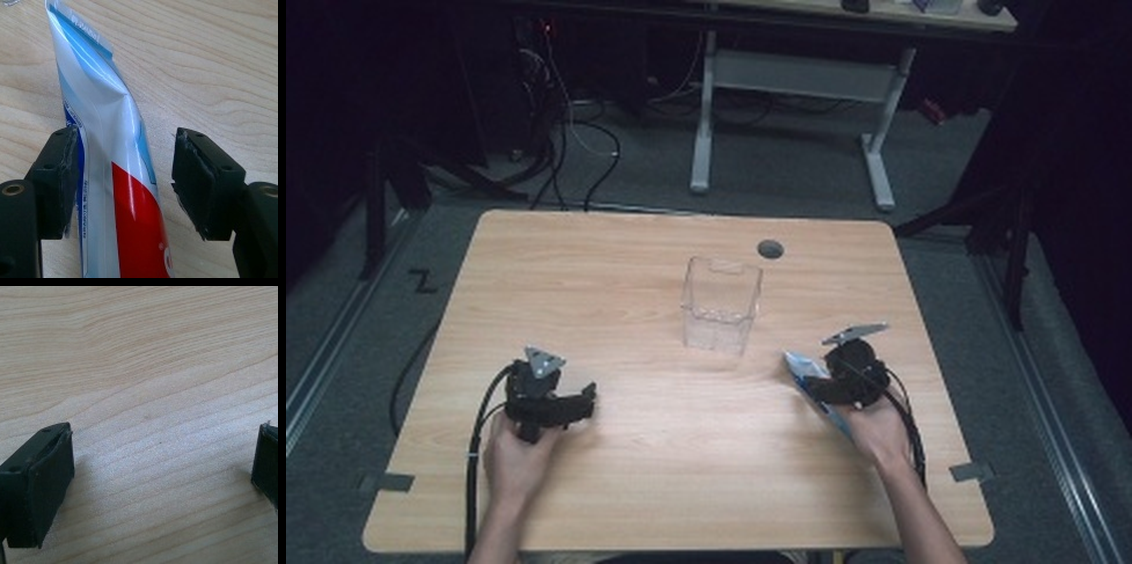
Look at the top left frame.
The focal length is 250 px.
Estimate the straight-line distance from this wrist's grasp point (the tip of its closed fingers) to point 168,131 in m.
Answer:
0.037

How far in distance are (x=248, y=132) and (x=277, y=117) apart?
0.067 feet

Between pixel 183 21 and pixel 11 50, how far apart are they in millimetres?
107

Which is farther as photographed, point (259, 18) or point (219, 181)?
point (259, 18)

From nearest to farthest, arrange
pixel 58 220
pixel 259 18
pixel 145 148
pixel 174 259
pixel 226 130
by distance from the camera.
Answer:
pixel 58 220 < pixel 145 148 < pixel 174 259 < pixel 226 130 < pixel 259 18

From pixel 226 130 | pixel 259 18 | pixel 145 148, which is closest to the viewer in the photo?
pixel 145 148

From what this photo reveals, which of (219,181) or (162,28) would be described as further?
(162,28)

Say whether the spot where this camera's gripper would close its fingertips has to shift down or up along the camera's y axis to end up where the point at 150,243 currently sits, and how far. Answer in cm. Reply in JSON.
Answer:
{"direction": "down", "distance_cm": 2.8}

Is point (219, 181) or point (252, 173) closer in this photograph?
point (219, 181)

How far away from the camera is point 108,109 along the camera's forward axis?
98 millimetres

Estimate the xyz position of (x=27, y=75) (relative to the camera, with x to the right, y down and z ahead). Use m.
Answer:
(-0.063, -0.036, 0.136)

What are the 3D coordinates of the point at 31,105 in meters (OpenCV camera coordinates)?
(-0.059, -0.018, 0.132)

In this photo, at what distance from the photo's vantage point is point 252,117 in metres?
0.150

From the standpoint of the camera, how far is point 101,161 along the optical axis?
100 millimetres

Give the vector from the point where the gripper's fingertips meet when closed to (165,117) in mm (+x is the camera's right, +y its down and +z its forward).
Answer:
(20, -18, 30)

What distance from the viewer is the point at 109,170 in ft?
0.308

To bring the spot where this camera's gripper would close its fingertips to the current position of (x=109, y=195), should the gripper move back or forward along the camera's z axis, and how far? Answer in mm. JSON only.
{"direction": "back", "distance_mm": 20}

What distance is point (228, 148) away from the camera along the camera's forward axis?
0.143m

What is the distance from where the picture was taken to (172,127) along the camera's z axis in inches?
5.56

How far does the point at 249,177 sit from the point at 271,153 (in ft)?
0.064

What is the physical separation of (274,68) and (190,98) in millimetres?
56

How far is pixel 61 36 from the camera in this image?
0.093 m

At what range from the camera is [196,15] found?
0.537 ft

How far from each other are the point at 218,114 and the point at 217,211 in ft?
0.270

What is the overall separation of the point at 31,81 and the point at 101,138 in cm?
6.5

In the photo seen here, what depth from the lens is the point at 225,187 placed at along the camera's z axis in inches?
2.89

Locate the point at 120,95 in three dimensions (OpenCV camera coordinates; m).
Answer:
(-0.007, -0.016, 0.094)
